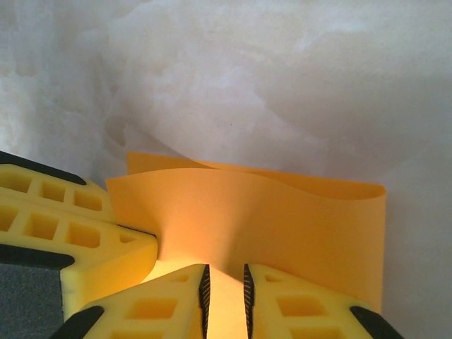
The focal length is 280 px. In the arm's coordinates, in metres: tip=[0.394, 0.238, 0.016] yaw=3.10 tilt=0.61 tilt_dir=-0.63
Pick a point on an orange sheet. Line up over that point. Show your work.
Orange sheet: at (224, 215)
Where the gripper would land: (233, 272)
Offset right in the image ≈ -0.003 m
Offset up in the image ≈ 0.020 m
Image right, in the arm's axes = (cos(yaw), sin(yaw)) = (cos(3.10), sin(3.10)) = (-0.999, 0.042)
Image up, in the arm's axes = (-sin(yaw), cos(yaw)) = (-0.042, -0.999)
Move = offset right × image right + offset up × image up = -0.003 × (-0.999, 0.042) + 0.020 × (-0.042, -0.999) = (0.002, -0.020) m
New position = tip + move = (0.394, 0.238) + (0.002, -0.020) = (0.396, 0.218) m
Length of the move = √(0.002² + (-0.020)²) = 0.02010 m
Lined up already (within 0.02 m)? 0.02010 ≥ 0.02, so no
